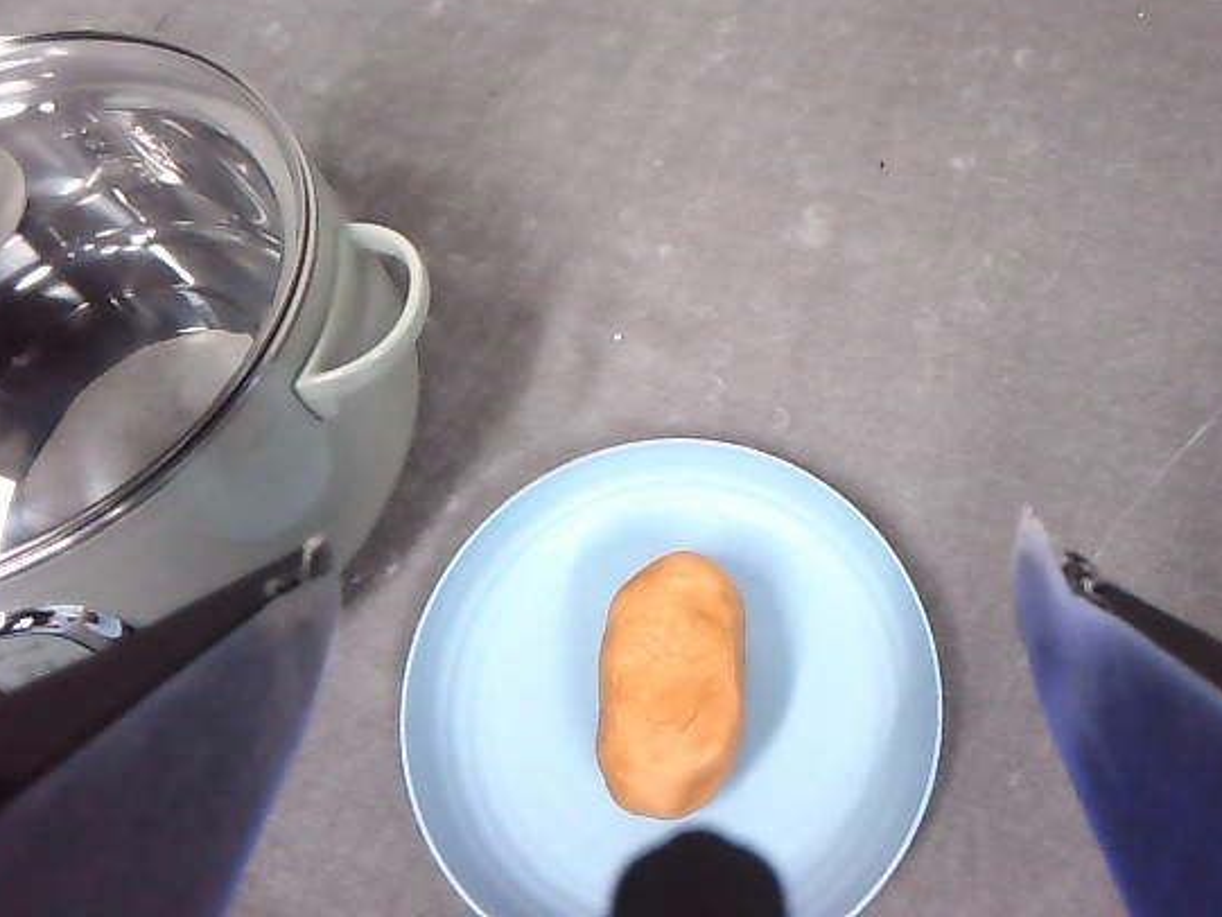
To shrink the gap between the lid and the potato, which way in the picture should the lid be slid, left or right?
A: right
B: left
A

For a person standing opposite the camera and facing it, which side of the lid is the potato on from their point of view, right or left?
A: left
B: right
A

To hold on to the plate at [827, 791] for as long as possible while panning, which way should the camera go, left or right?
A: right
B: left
A

